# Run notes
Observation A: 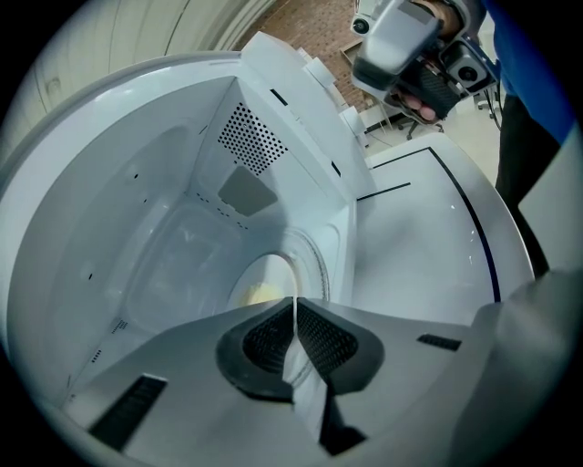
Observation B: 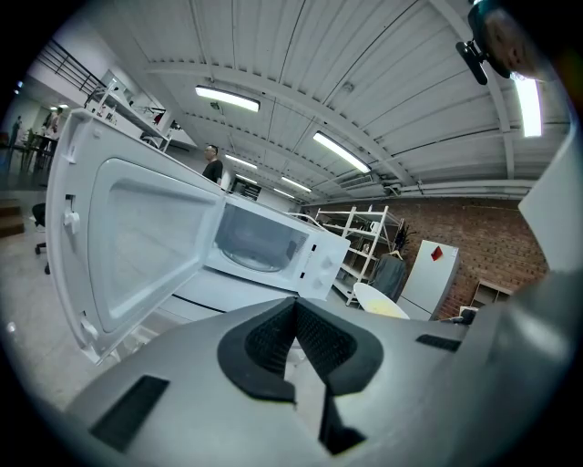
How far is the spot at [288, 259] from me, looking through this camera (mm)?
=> The camera's distance to the spot at [288, 259] comes out to 551 mm.
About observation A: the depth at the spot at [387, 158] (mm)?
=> Looking through the camera, the spot at [387, 158] is about 215 mm away.
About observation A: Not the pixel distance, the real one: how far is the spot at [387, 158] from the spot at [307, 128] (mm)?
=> In the real scene, the spot at [387, 158] and the spot at [307, 128] are separated by 195 mm, point to point.
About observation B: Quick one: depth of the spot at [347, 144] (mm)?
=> Relative to the camera, the spot at [347, 144] sits at a depth of 2258 mm.
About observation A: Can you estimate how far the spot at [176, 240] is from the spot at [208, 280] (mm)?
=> distance from the spot at [208, 280] to the spot at [176, 240] is roughly 103 mm
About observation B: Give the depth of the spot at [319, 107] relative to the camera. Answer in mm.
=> Looking through the camera, the spot at [319, 107] is about 1570 mm away.
